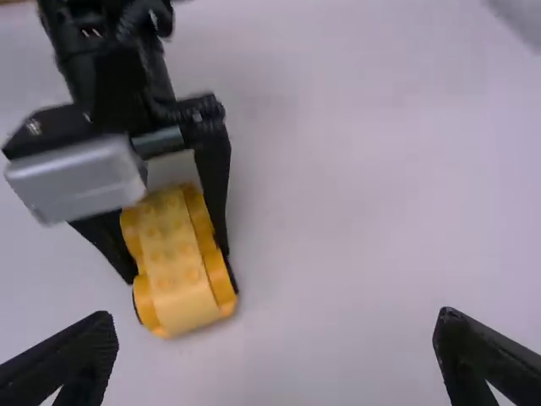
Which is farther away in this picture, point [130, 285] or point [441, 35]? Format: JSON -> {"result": "point [441, 35]"}
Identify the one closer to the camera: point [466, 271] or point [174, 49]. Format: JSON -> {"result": "point [466, 271]"}
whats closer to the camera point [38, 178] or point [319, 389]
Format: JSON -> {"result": "point [38, 178]"}
